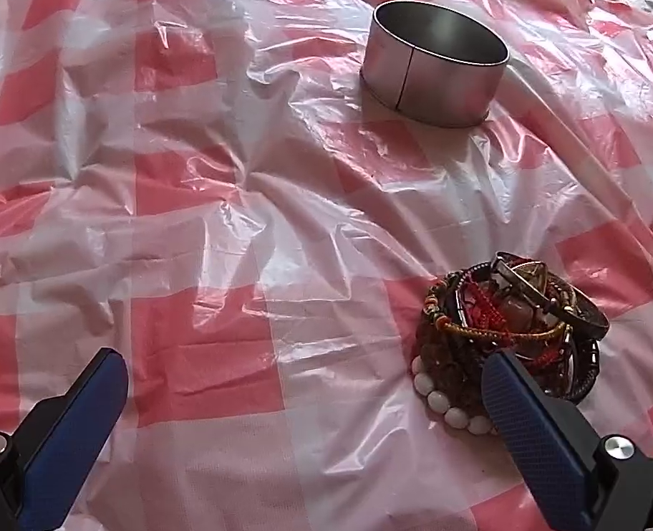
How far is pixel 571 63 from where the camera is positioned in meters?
0.340

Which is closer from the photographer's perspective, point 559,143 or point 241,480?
point 241,480

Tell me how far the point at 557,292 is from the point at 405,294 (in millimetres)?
72

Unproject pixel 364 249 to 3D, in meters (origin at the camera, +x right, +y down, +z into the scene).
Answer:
(0.018, -0.008, 0.210)

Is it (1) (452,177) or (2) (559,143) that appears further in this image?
(2) (559,143)

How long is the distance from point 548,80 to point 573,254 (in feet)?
0.572

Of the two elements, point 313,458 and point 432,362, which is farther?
point 432,362

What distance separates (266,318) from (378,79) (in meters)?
0.179

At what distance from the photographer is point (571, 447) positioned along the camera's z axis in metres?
0.072

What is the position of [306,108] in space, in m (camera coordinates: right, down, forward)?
(-0.011, -0.095, 0.257)

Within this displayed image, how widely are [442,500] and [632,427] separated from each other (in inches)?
4.17

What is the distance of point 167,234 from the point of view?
7.50 inches

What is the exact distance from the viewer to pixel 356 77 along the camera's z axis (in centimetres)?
28.9

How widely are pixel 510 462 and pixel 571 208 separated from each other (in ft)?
0.525

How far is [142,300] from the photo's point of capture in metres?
0.162

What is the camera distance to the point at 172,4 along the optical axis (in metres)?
0.288

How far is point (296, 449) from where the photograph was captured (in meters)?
0.145

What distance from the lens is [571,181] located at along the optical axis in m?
0.249

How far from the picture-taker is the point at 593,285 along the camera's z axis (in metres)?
0.214

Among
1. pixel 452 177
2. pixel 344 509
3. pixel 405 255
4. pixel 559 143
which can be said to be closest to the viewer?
pixel 344 509

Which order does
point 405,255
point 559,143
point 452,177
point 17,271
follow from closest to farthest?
point 17,271 < point 405,255 < point 452,177 < point 559,143

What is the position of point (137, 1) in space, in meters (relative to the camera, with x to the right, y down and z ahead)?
(-0.154, -0.216, 0.293)

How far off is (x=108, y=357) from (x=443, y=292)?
0.144m
